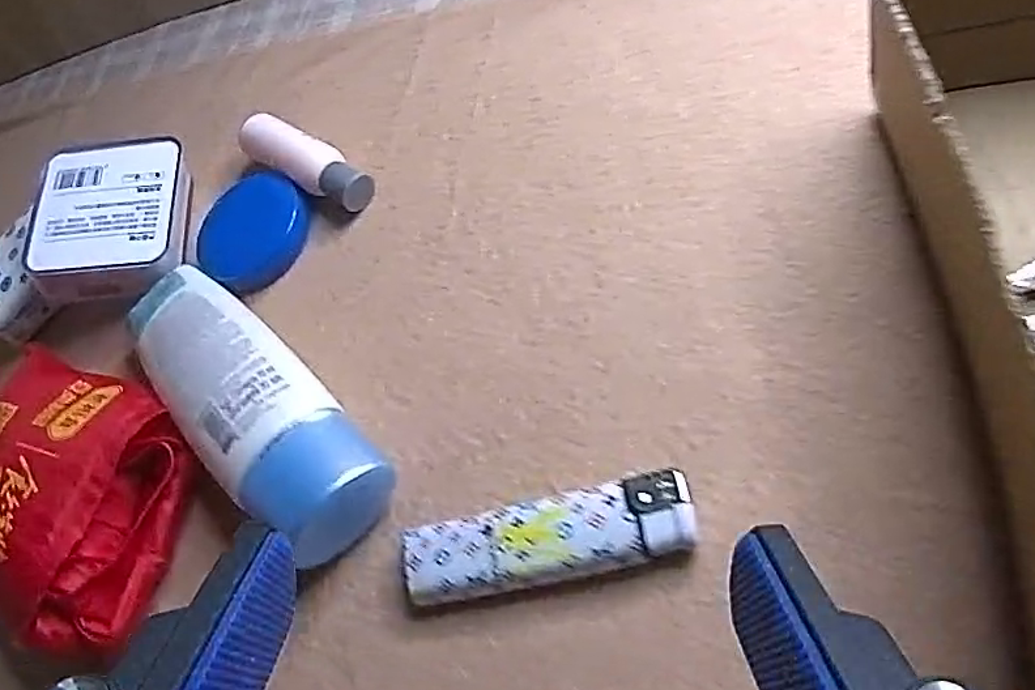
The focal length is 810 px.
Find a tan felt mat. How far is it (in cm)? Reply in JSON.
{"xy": [610, 204], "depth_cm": 26.5}
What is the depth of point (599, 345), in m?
0.243
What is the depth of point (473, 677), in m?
0.210
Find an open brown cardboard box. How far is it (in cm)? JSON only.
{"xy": [950, 204], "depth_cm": 17.5}
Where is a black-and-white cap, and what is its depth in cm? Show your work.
Position in the image: (660, 515)
Endpoints: (651, 474), (673, 553)
Size in pixels = sqrt((673 - 651)**2 + (553 - 474)**2) = 82 px
Physical size ~ 2.2 cm
Distance = focal length * physical size / size in pixels = 810 * 2.2 / 82 = 21.7 cm
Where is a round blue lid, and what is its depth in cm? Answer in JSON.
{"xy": [252, 233], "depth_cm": 30.4}
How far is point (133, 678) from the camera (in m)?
0.080
